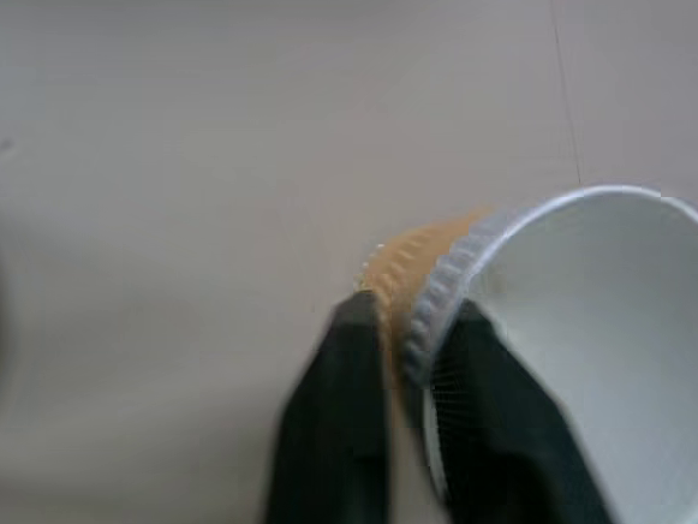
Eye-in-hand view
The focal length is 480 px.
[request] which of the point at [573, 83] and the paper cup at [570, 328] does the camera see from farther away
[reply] point at [573, 83]
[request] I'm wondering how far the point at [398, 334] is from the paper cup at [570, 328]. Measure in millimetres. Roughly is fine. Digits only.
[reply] 63
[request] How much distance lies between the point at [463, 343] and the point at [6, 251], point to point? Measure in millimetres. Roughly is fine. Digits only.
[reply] 117
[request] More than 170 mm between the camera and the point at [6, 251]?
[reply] no
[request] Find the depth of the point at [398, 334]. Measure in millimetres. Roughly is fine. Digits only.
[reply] 85
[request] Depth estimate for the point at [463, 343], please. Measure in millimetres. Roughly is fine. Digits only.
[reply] 71
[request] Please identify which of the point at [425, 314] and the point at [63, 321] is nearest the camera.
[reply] point at [425, 314]
